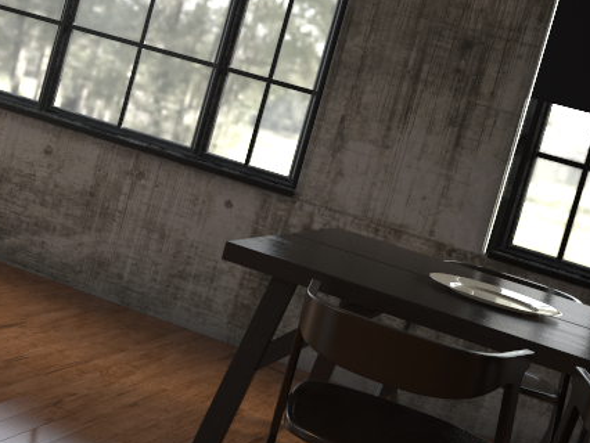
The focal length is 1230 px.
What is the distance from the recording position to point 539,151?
276 inches

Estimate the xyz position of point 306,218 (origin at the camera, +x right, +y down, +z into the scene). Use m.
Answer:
(0.07, -0.02, 7.30)

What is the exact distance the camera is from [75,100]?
782 centimetres

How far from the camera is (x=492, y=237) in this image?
7088 millimetres

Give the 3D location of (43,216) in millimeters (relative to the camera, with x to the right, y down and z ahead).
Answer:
(-1612, -30, 7796)

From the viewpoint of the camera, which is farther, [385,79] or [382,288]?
[385,79]

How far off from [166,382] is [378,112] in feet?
6.79

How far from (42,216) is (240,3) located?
1865 millimetres

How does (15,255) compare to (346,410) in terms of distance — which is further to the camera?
(15,255)

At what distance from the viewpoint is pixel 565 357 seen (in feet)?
13.5

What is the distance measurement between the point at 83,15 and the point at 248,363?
395 cm

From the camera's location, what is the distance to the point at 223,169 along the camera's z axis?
24.4ft

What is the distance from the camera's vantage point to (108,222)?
7.67 metres

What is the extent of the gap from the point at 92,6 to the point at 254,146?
1430 millimetres

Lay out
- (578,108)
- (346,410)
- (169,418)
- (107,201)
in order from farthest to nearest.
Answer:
(107,201), (578,108), (169,418), (346,410)

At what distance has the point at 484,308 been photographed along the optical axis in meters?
4.62

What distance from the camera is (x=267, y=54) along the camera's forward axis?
745 cm

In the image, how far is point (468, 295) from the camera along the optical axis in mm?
4790

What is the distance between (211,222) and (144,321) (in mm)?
722

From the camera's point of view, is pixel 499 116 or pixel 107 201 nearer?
pixel 499 116

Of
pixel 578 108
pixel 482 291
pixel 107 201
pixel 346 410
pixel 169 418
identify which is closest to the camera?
pixel 346 410

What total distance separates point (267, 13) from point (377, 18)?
714 mm

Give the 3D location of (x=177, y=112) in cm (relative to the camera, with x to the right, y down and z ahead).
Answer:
(-73, -68, 763)
